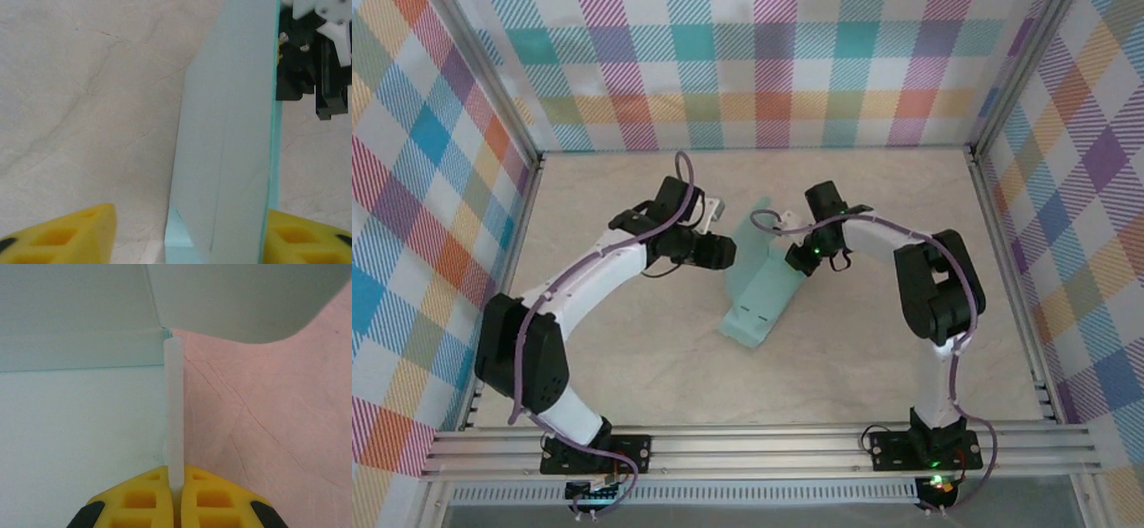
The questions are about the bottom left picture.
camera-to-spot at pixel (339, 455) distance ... 107 millimetres.
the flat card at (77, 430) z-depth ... 123 millimetres.
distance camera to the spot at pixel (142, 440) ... 118 millimetres.
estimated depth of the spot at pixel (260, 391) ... 113 millimetres.
